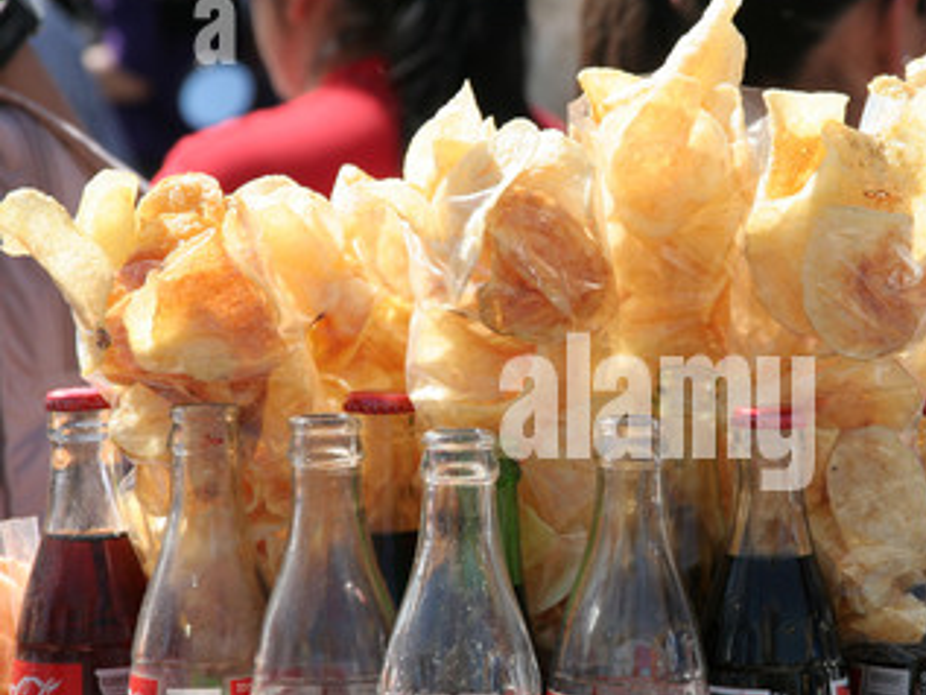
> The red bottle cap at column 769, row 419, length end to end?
0.030 m
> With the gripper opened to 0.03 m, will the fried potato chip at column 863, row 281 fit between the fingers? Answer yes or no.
no
